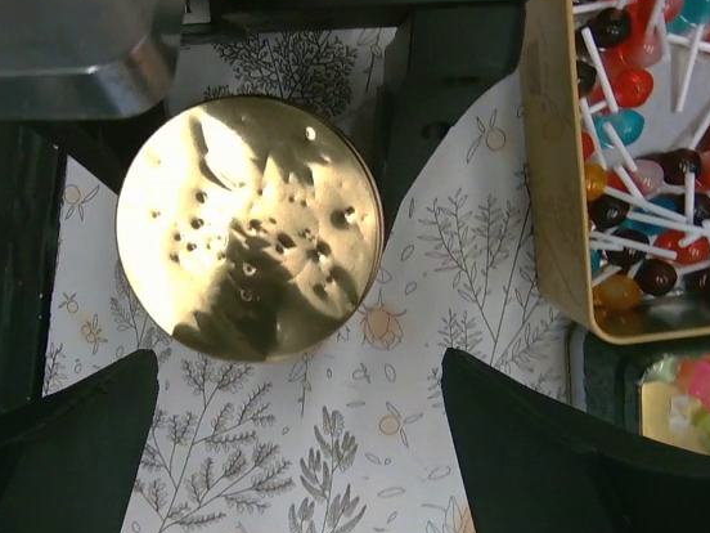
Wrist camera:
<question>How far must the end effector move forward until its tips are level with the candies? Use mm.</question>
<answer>92 mm.</answer>
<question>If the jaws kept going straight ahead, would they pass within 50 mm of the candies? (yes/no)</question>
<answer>No.</answer>
